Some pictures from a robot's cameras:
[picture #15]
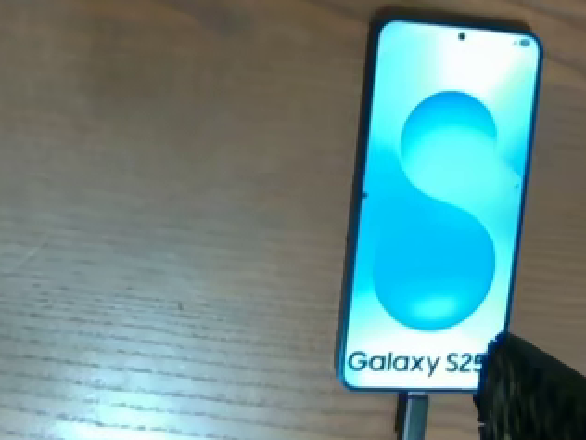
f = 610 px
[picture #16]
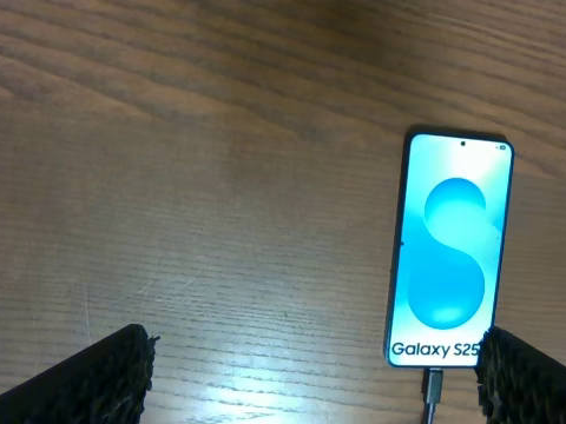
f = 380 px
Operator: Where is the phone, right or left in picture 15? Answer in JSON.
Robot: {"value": "right"}
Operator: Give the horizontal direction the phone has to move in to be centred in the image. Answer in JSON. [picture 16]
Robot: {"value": "left"}
